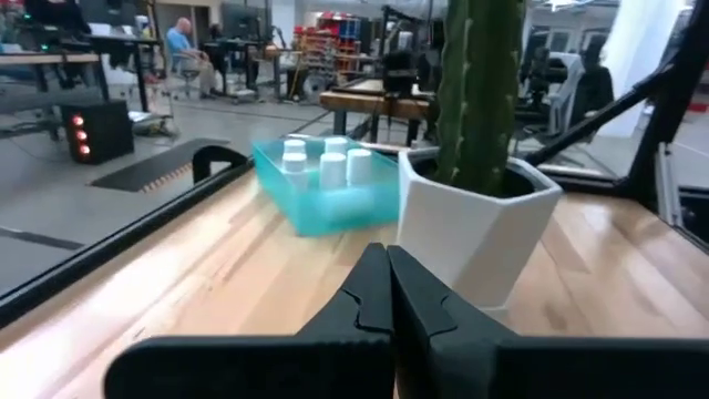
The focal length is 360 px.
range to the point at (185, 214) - 0.52 m
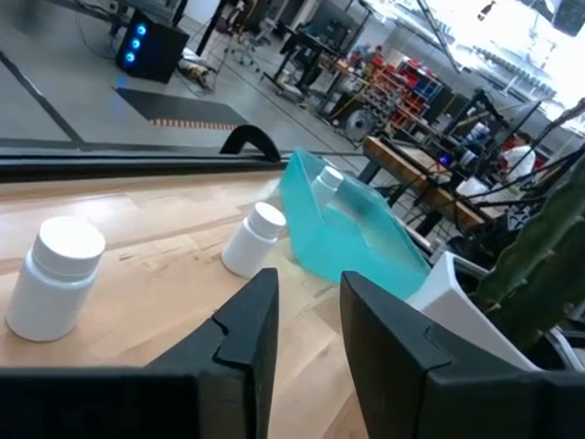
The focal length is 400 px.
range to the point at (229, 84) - 5.08 m
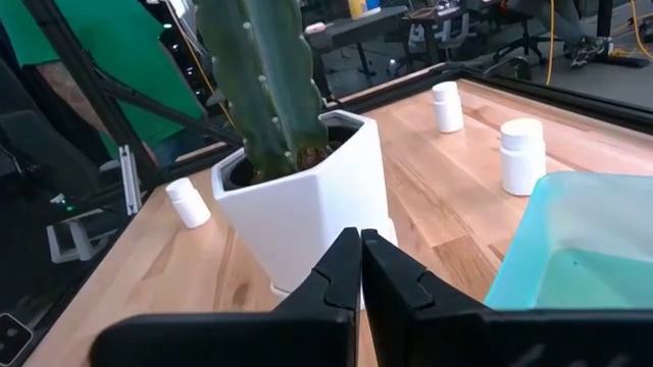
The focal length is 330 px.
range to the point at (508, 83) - 0.59 m
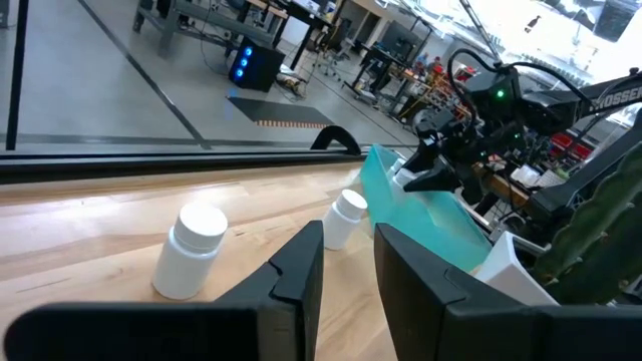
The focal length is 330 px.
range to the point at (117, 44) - 2.94 m
